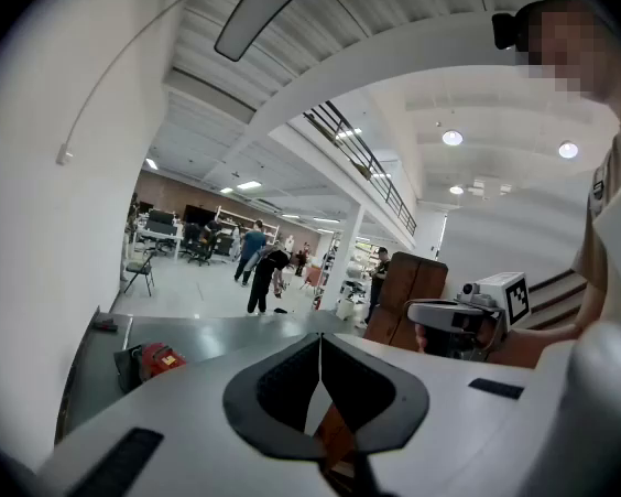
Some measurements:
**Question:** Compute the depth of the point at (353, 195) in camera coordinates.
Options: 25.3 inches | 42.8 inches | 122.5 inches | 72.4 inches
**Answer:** 122.5 inches

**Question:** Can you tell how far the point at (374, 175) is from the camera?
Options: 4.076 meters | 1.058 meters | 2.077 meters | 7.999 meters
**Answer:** 4.076 meters

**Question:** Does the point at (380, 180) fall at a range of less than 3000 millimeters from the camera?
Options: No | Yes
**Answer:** No

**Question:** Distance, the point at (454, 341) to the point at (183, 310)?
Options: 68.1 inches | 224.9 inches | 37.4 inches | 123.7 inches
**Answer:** 123.7 inches

